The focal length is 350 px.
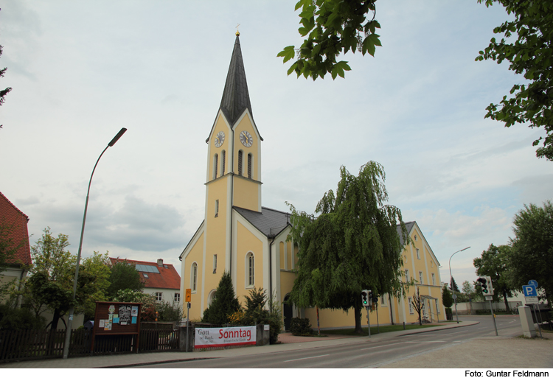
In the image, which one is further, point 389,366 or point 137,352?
point 137,352

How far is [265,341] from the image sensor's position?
1864 cm

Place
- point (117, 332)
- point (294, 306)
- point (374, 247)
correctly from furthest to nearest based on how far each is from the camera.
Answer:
point (294, 306)
point (374, 247)
point (117, 332)

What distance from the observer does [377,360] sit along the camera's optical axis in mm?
11008

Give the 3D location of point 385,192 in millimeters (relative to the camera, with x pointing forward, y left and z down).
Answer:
(23922, -7536, -128)

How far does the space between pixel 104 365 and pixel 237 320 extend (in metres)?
10.5

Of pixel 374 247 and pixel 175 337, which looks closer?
pixel 175 337

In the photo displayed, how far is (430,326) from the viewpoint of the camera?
33312 mm

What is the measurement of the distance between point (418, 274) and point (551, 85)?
39321mm

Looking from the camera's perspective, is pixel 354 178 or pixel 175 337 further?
pixel 354 178

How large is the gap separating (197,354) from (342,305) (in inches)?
478

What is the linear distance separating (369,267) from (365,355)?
962cm

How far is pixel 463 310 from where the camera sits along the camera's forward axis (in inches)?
2776

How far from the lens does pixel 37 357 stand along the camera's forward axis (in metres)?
12.6

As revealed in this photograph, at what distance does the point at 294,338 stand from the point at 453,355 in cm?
1271

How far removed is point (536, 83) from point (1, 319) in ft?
64.7

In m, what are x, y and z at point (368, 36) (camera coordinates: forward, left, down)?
(3.83, -1.02, -1.75)

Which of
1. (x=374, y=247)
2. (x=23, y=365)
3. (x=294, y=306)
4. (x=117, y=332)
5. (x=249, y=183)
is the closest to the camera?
(x=23, y=365)

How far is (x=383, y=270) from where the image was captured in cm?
2258

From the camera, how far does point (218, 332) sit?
16.8 m

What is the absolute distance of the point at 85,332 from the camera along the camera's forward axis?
13906 mm

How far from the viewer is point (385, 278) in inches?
896

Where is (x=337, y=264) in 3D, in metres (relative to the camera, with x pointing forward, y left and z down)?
(22.58, -3.98, 4.56)
